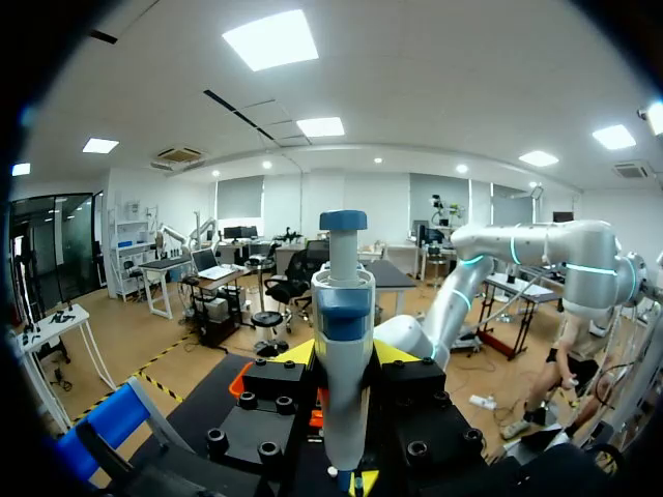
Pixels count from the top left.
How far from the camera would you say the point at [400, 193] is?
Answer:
195.8 inches.
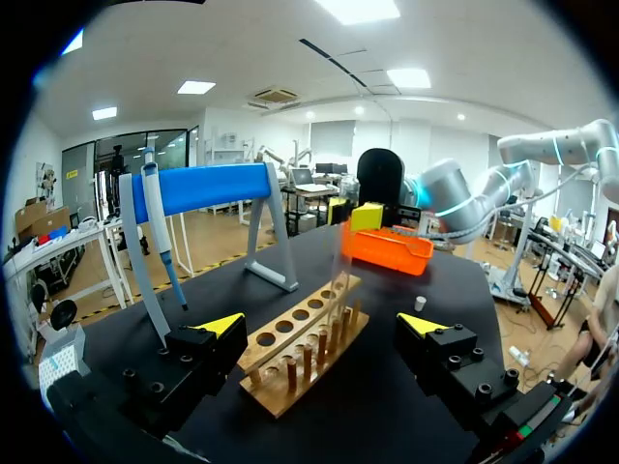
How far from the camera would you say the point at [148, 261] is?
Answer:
76.8 inches.
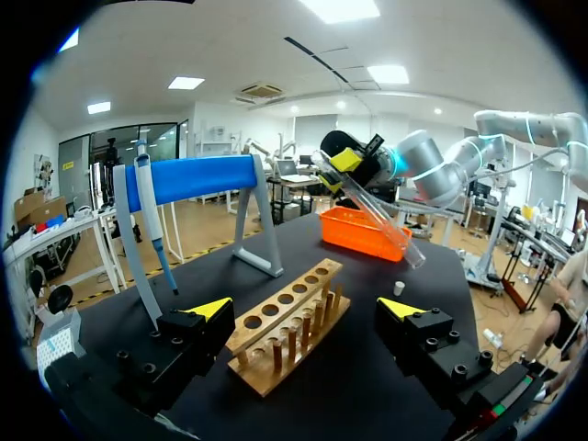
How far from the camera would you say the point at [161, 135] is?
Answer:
154.8 inches.
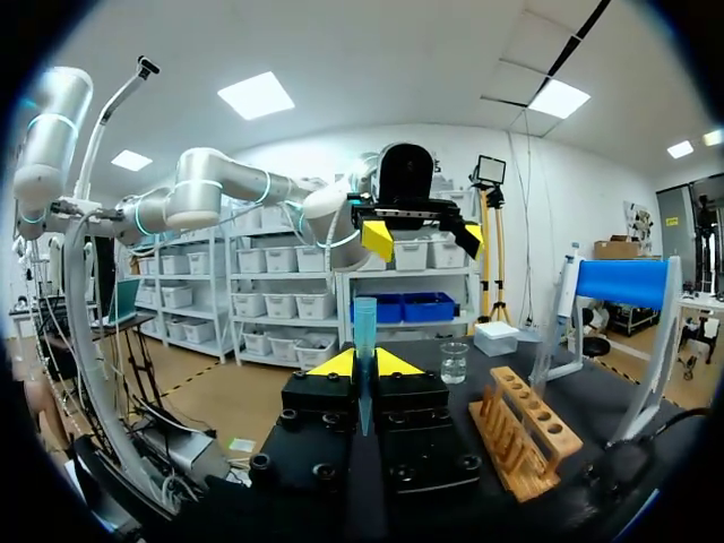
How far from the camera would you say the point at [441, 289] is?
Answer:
94.4 inches.
